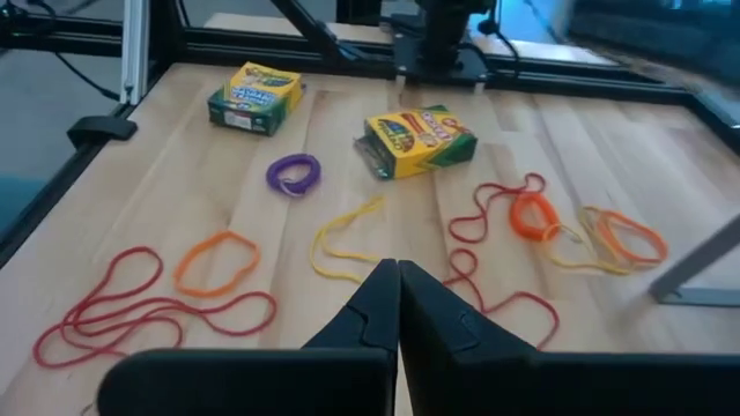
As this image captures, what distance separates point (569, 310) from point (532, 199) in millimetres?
118

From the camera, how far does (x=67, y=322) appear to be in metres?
0.242

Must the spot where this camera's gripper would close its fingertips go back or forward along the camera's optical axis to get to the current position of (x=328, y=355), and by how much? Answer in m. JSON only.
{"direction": "back", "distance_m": 0.075}

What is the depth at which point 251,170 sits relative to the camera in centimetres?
36.7

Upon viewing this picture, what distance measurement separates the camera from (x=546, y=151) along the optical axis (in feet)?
1.411

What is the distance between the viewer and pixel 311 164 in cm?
37.0

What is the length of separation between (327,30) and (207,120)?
0.198 meters

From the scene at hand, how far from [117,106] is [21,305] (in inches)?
10.03

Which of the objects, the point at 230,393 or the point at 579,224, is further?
the point at 579,224

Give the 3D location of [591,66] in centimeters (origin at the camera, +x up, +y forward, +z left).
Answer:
(21.8, 56.1, -34.0)

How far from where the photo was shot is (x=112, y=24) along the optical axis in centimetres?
51.2

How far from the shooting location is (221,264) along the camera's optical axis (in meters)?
0.290

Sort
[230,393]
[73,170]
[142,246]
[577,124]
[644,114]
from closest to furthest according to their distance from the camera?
[230,393]
[142,246]
[73,170]
[577,124]
[644,114]

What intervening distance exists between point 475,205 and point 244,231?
0.213 metres

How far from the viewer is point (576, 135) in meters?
0.459

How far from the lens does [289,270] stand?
0.953ft

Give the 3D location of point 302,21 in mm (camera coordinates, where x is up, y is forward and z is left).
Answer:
(238, 469, 81)

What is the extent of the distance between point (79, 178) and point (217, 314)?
0.675 ft

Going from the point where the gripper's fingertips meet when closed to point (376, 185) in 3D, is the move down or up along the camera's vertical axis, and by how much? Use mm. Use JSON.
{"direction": "up", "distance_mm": 43}

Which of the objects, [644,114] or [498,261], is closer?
[498,261]

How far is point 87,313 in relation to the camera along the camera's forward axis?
0.253 meters

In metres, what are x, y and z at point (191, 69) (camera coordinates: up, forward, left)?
(0.186, 0.492, 0.232)

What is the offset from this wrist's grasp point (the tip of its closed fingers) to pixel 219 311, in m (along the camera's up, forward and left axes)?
(-0.053, 0.153, 0.114)

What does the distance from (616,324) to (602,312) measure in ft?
0.038

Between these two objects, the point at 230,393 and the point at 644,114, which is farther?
the point at 644,114

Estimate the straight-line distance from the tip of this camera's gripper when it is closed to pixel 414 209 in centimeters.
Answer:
24.1

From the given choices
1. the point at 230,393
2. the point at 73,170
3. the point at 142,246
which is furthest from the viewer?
the point at 73,170
